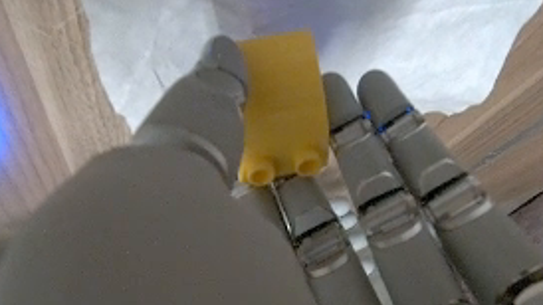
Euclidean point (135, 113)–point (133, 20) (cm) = 5.0
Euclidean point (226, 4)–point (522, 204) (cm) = 71.5
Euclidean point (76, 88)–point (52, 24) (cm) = 3.5
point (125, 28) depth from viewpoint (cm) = 16.6
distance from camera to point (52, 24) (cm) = 15.9
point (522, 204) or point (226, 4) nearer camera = point (226, 4)
